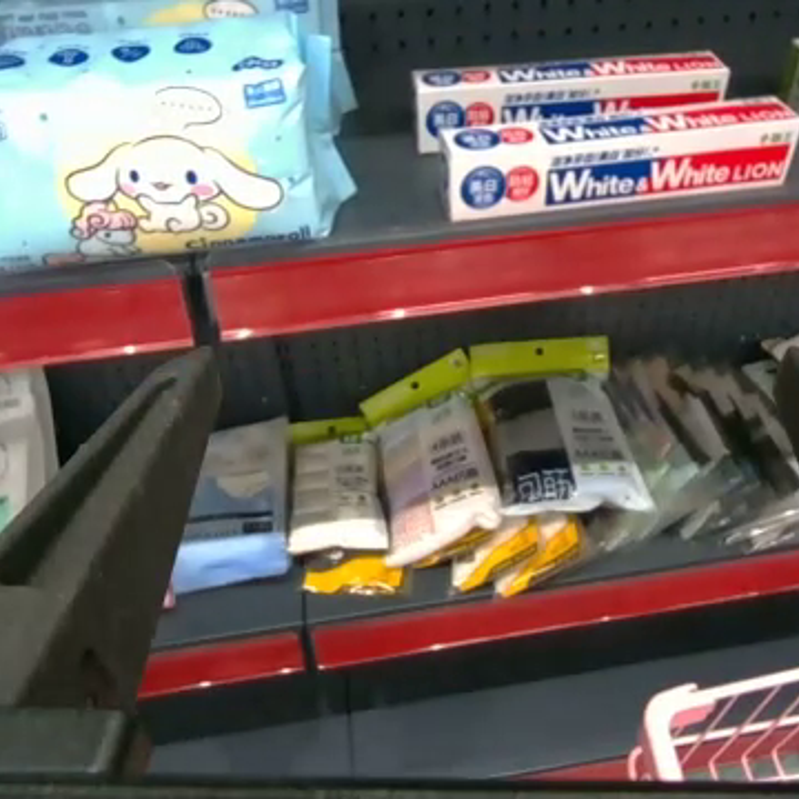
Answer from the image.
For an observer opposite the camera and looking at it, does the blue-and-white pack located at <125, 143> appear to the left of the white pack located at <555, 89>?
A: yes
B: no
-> B: no
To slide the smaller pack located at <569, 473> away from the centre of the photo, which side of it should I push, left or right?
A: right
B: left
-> B: left
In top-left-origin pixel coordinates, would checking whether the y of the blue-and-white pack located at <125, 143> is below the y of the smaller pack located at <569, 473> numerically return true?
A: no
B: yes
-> B: yes
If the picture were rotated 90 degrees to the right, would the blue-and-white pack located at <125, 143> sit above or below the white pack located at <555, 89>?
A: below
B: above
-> B: above
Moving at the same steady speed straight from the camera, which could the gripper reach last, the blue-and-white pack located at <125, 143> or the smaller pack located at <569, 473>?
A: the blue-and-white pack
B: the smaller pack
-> B: the smaller pack
